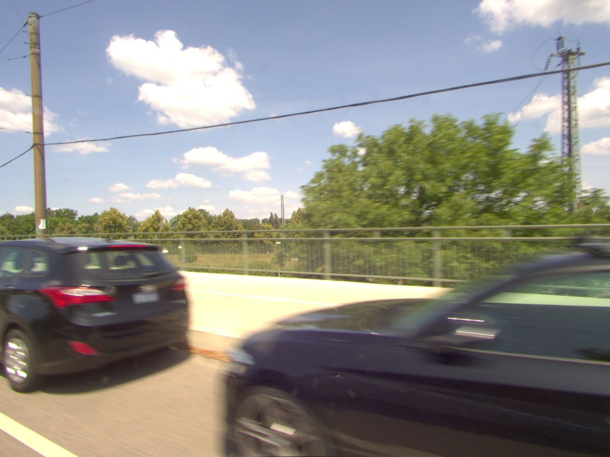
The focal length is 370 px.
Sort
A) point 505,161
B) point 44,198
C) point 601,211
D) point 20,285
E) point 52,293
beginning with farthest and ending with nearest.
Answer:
point 44,198, point 601,211, point 505,161, point 20,285, point 52,293

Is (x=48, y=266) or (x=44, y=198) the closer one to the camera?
(x=48, y=266)

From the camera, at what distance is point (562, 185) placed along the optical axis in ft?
37.8

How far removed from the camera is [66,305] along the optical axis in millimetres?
3416

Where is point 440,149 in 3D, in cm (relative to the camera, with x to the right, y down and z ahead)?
(378, -210, 1052)

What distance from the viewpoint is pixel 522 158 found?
1281cm

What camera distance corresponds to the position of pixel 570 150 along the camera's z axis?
67.1ft

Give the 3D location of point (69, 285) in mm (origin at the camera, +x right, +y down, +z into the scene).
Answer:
(-2283, 533, 3573)

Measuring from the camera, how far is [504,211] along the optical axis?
1289 centimetres

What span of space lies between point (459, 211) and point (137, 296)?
26.6 feet

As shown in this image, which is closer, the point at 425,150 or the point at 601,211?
the point at 425,150

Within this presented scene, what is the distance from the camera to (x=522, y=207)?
12.7 meters

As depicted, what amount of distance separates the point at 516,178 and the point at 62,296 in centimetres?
1086

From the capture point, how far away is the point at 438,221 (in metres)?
9.64

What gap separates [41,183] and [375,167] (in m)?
16.0

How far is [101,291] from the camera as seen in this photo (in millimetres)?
3630

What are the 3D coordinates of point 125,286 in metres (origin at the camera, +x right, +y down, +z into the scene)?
(-1.83, 0.56, 3.76)

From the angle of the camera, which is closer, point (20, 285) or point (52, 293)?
point (52, 293)

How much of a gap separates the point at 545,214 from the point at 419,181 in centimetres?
368

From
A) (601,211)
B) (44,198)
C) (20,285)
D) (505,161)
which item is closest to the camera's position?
(20,285)

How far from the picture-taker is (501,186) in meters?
10.9

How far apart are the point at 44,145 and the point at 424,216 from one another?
1775cm

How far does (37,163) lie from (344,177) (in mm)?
15220
